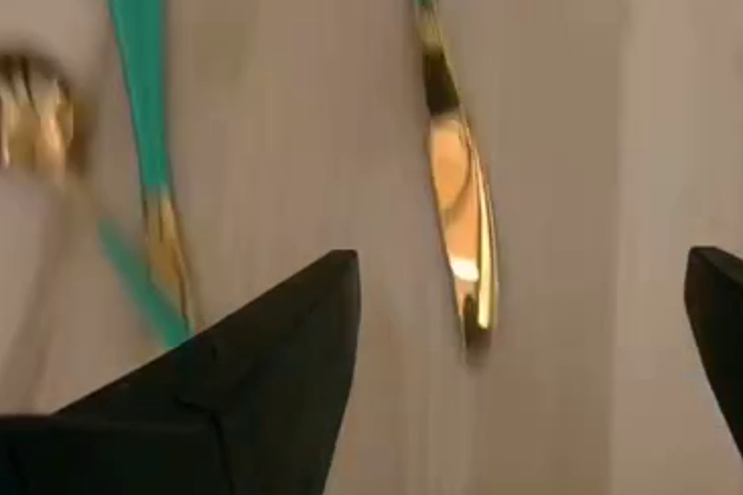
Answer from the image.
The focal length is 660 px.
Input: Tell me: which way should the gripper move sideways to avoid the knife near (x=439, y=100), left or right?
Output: Right
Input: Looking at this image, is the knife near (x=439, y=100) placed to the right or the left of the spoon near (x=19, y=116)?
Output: Right
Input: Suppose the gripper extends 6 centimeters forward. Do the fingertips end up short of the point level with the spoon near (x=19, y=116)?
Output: Yes
